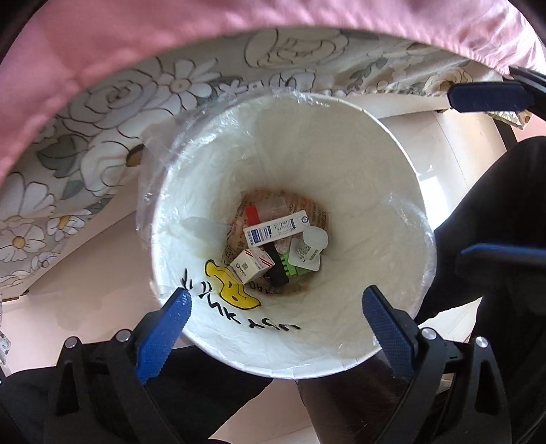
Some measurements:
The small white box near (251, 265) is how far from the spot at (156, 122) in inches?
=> 10.7 inches
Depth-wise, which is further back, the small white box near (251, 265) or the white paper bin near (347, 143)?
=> the small white box
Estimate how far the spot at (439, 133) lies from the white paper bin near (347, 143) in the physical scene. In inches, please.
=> 25.6 inches
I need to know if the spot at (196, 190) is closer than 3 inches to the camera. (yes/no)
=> no
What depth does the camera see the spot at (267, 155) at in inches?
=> 10.7 inches
